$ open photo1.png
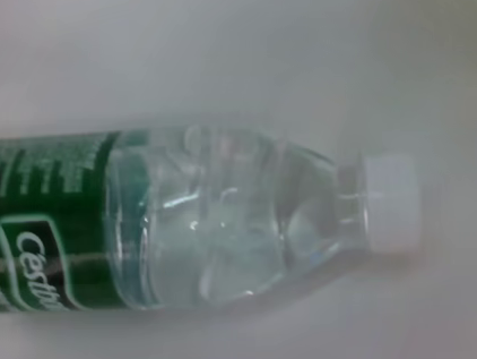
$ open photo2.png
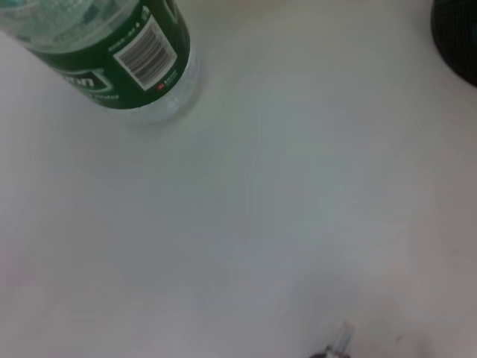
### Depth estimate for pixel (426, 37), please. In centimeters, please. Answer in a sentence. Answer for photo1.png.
Measured from the camera, pixel (426, 37) is 27.9 centimetres away.

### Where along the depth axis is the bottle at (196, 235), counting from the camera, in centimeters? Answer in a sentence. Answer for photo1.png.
The bottle at (196, 235) is at a depth of 21.6 centimetres.

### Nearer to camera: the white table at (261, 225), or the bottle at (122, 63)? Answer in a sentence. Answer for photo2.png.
Between the bottle at (122, 63) and the white table at (261, 225), the nearer to the camera turns out to be the bottle.

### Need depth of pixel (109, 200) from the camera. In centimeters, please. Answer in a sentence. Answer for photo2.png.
Pixel (109, 200) sits 23.0 centimetres from the camera.

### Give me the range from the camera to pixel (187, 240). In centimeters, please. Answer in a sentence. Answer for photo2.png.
The distance between the lens and pixel (187, 240) is 21.8 centimetres.

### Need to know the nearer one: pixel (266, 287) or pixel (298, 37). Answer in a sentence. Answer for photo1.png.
Weighing pixel (266, 287) against pixel (298, 37) for camera distance, the nearer is pixel (266, 287).

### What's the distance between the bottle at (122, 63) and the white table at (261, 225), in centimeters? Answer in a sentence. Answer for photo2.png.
The straight-line distance between the bottle at (122, 63) and the white table at (261, 225) is 9.5 centimetres.

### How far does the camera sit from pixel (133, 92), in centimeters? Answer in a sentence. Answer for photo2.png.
Looking through the camera, pixel (133, 92) is about 19.3 centimetres away.

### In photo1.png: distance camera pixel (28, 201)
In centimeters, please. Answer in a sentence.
The range from the camera to pixel (28, 201) is 21.4 centimetres.

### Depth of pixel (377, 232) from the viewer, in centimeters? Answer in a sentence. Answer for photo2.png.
Relative to the camera, pixel (377, 232) sits at a depth of 20.5 centimetres.

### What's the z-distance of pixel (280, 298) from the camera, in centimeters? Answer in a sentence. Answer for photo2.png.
Pixel (280, 298) is at a depth of 20.5 centimetres.

